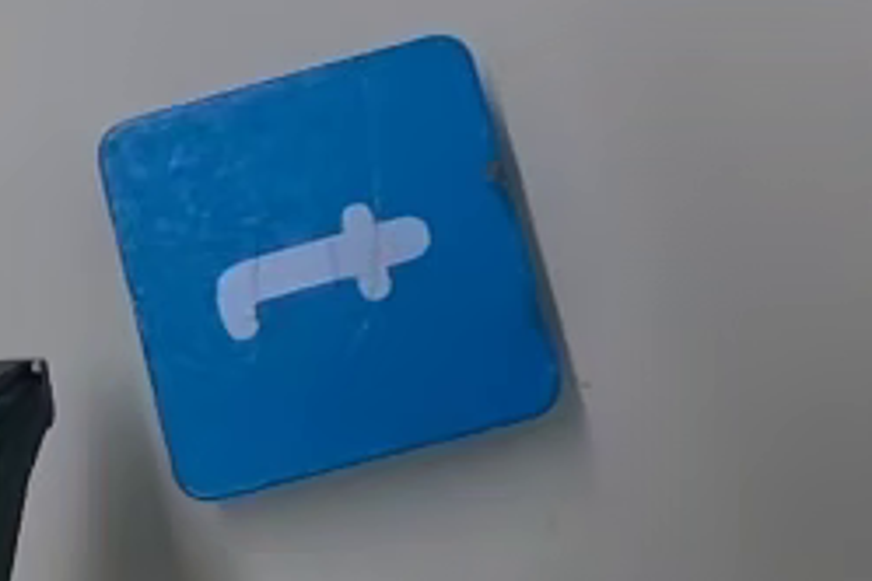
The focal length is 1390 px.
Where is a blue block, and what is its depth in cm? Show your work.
Position in the image: (330, 271)
Endpoints: (137, 317), (516, 218)
Size in pixels = sqrt((516 - 137)**2 + (317 - 218)**2) = 392 px
Actual size ~ 3.2 cm
Distance = focal length * actual size / size in pixels = 1390 * 3.2 / 392 = 11.3 cm
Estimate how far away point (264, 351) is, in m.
0.11
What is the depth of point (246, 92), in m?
0.12
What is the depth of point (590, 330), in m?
0.12
